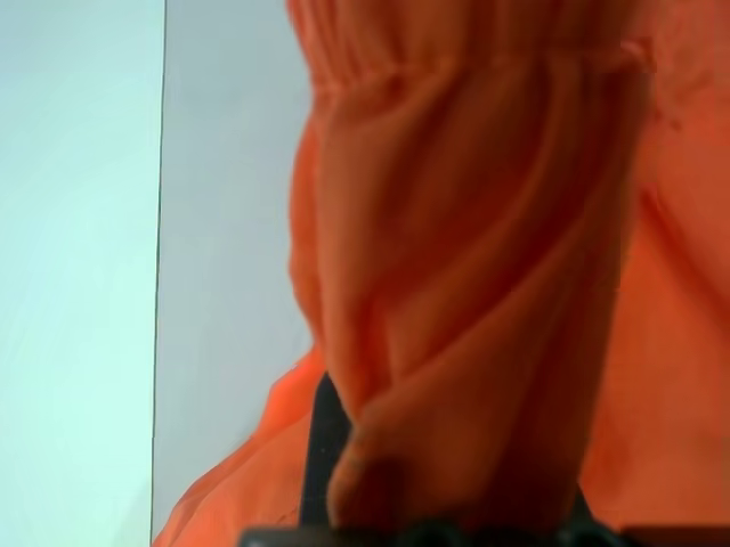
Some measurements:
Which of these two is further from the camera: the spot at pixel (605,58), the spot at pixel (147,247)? The spot at pixel (147,247)
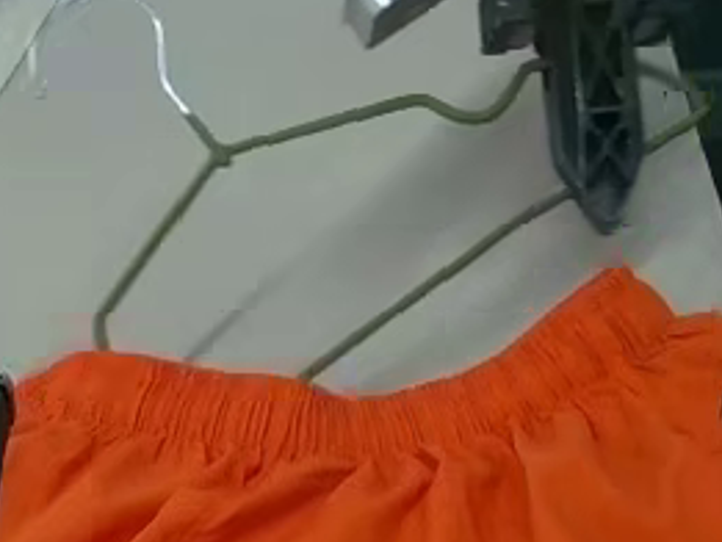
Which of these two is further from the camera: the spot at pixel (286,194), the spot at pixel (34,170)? The spot at pixel (34,170)
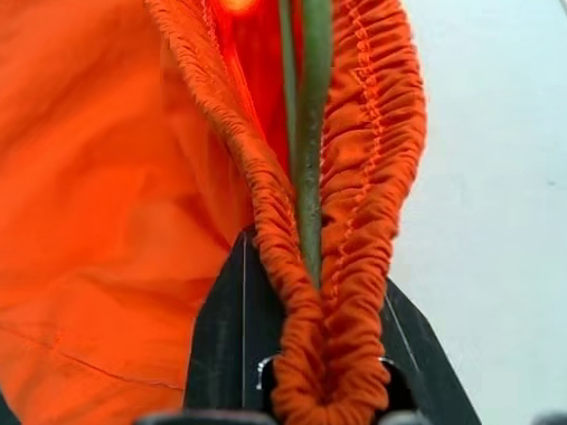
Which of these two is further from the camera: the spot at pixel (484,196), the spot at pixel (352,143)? The spot at pixel (484,196)
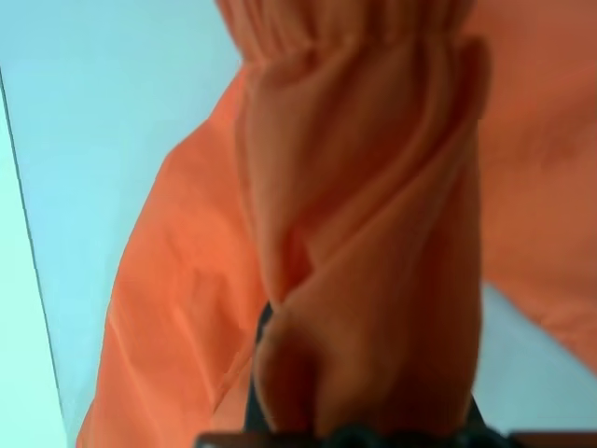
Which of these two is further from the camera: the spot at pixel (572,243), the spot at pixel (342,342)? The spot at pixel (572,243)
